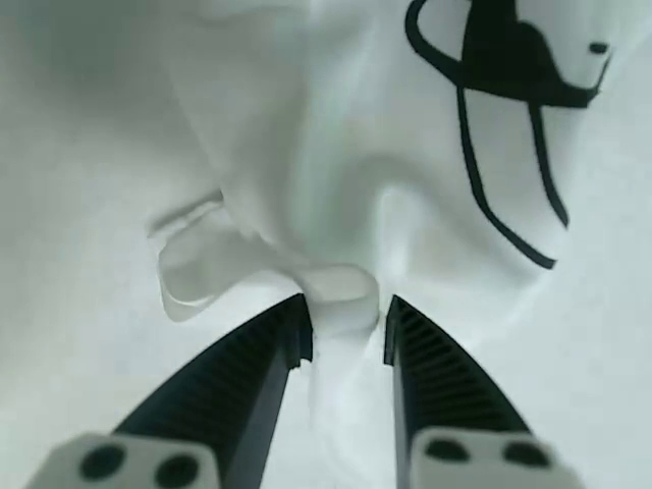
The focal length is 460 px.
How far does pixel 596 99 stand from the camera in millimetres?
135

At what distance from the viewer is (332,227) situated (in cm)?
14.8

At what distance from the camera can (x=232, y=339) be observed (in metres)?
0.11

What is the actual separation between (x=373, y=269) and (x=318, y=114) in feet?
0.17

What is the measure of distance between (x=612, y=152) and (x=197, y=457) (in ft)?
0.47

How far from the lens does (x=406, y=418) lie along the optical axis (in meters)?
0.09

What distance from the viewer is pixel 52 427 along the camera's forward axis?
0.654 feet

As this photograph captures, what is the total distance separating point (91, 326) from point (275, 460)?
0.10m

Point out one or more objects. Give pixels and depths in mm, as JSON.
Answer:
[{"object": "white shirt", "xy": [306, 153], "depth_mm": 139}]

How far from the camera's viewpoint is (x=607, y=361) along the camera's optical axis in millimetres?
176

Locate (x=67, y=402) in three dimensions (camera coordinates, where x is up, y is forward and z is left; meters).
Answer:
(-0.066, 0.193, 0.113)

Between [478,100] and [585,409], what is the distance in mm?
135

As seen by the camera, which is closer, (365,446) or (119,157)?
(119,157)

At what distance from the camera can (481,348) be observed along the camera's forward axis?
175 millimetres

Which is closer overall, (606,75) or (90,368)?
(606,75)

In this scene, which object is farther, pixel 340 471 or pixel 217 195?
pixel 340 471

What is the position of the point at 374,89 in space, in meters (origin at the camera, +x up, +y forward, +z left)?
(0.045, 0.133, -0.011)

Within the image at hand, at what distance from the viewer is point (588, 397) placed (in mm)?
184
